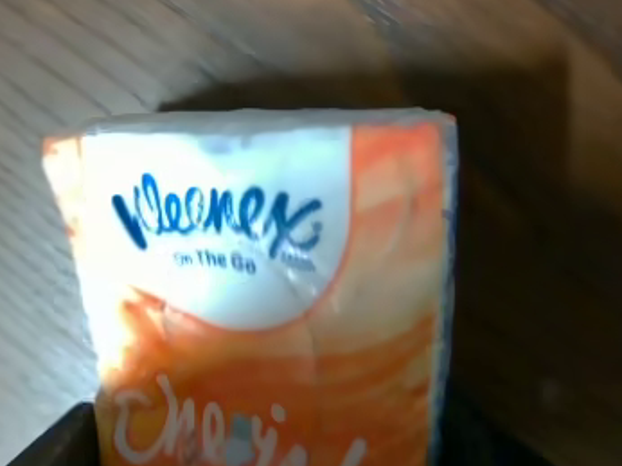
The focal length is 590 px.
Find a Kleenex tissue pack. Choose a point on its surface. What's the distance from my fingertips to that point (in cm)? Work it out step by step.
Where the fingertips would meet: at (248, 446), depth ≈ 9.5 cm
Kleenex tissue pack: at (265, 358), depth ≈ 7.0 cm
Ahead = object depth - fingertip depth = 7.0 - 9.5 = -2.5 cm
Right of the fingertips ≈ 0.2 cm
Down from the fingertips ≈ -2.0 cm
Distance = √(ahead² + right² + down²) = √((-2.5)² + 0.2² + (-2.0)²) = 3.2 cm
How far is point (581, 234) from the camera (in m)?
0.08
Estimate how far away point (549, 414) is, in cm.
9.1
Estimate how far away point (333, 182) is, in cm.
6.4
